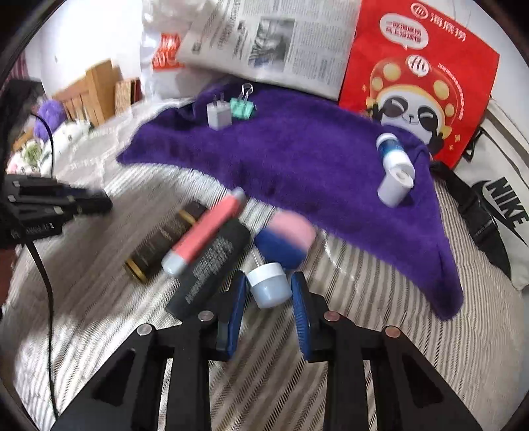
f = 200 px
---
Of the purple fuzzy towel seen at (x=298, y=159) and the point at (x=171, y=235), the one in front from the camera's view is the point at (x=171, y=235).
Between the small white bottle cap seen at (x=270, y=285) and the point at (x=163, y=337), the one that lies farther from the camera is the small white bottle cap seen at (x=270, y=285).
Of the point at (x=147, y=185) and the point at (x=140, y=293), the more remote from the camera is the point at (x=147, y=185).
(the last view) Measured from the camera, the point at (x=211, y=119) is 23.4 cm away.
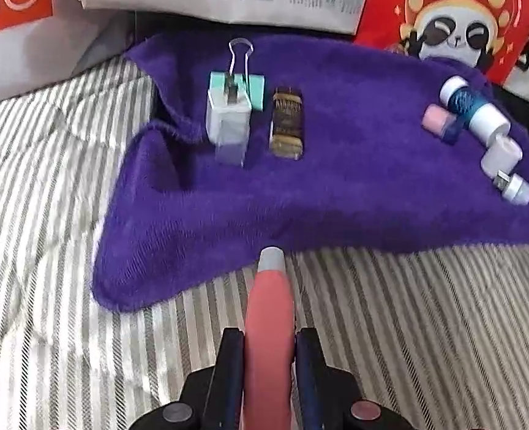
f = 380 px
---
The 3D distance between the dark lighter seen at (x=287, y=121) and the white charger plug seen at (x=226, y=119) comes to 5.0 cm.
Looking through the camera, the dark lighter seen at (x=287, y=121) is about 26.0 cm away.
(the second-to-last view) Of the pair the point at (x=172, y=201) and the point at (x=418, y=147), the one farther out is the point at (x=418, y=147).
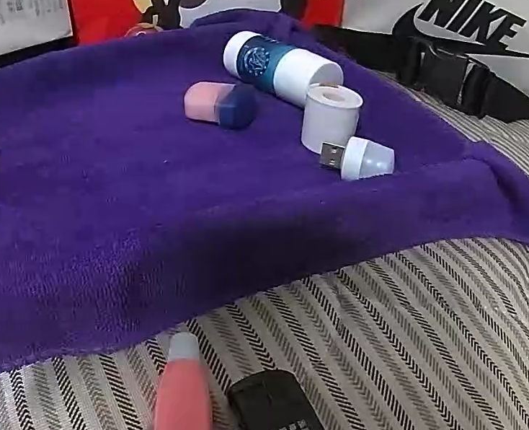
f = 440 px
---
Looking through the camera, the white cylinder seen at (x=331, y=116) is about 21.8 cm away.
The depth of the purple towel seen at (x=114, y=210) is 18.4 cm.
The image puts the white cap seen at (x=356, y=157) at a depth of 20.0 cm.
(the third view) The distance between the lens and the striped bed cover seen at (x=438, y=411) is 13.2 cm.
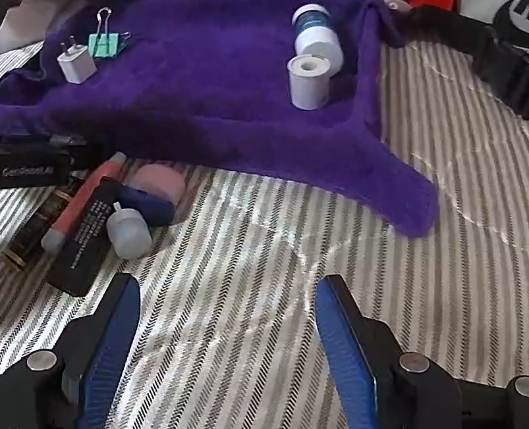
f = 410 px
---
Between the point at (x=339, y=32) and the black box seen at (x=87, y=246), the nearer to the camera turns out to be the black box seen at (x=87, y=246).
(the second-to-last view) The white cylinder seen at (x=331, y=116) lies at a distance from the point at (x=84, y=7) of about 18.2 cm.
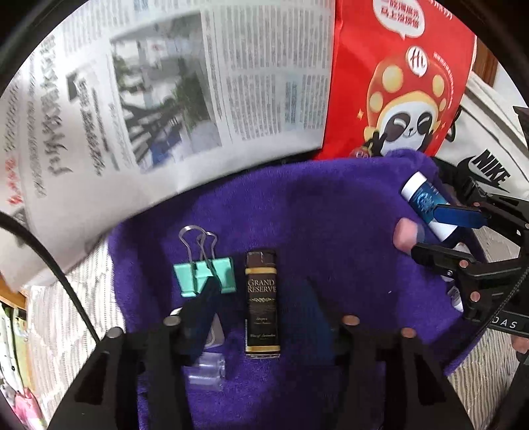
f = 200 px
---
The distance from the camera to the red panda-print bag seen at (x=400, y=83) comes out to 11.8 cm.
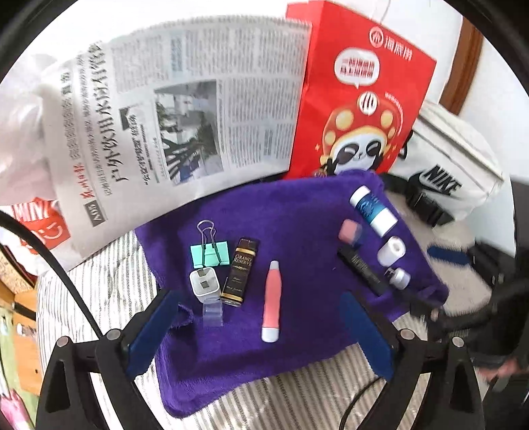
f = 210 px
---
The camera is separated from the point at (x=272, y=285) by 20.7 cm.
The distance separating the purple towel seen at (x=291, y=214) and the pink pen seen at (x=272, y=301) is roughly 12.4 cm.
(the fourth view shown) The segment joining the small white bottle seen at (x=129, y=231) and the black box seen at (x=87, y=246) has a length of 3.0 cm.
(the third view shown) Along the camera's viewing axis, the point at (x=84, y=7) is 26.5 cm out.
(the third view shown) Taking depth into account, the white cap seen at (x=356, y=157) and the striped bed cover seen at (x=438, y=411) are 11.4 cm apart.
